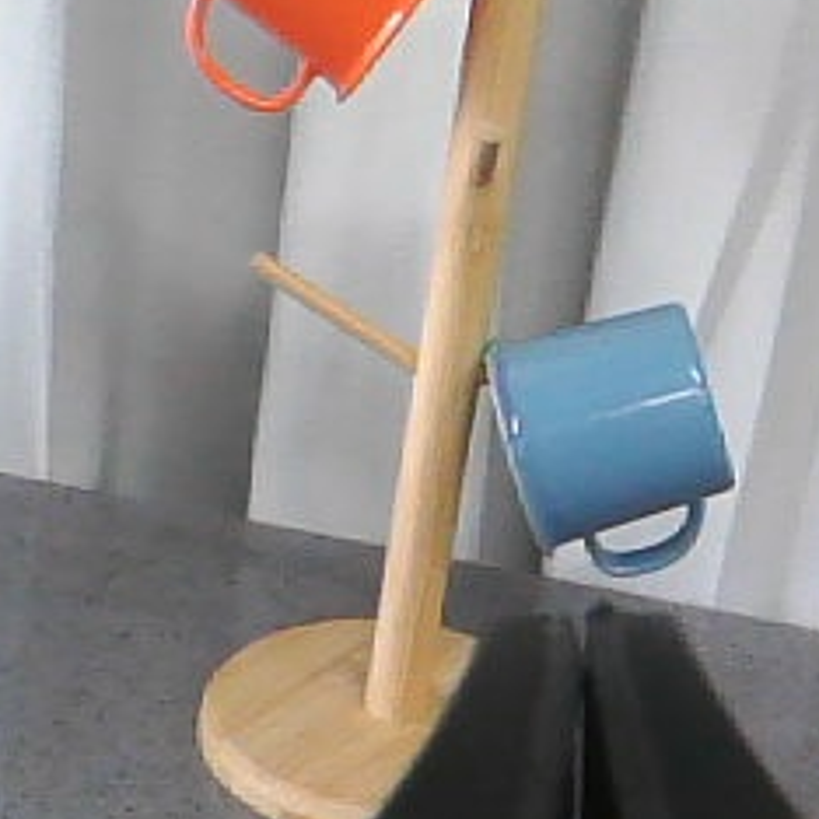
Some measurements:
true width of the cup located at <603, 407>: 6.7 cm
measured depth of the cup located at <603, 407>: 54.6 cm
